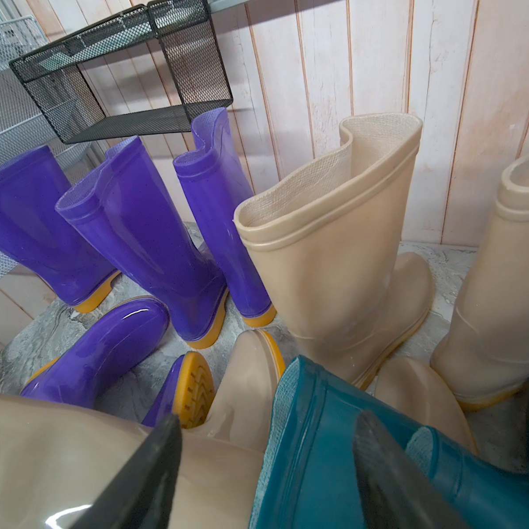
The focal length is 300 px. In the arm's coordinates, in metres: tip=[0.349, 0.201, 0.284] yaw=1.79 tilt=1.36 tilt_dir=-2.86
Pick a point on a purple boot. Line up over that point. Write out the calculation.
Purple boot: pixel (208, 168)
Spot straight below the gripper: (321, 517)
Gap right in the picture ≈ -0.066 m
Gap up in the picture ≈ 0.233 m
Picture right, in the arm's axes = (cos(yaw), sin(yaw)) = (cos(1.79), sin(1.79)) = (-0.217, 0.976)
Picture up, in the arm's axes = (-sin(yaw), cos(yaw)) = (-0.976, -0.217)
Move = gap right × picture right + gap up × picture up = -0.066 × (-0.217, 0.976) + 0.233 × (-0.976, -0.217) = (-0.213, -0.115) m
Goal = tip + move = (0.349, 0.201) + (-0.213, -0.115) = (0.136, 0.086) m
Distance to move = √((-0.213)² + (-0.115)²) = 0.242 m
Already lined up (within 0.02 m)? 0.242 ≥ 0.02, so no
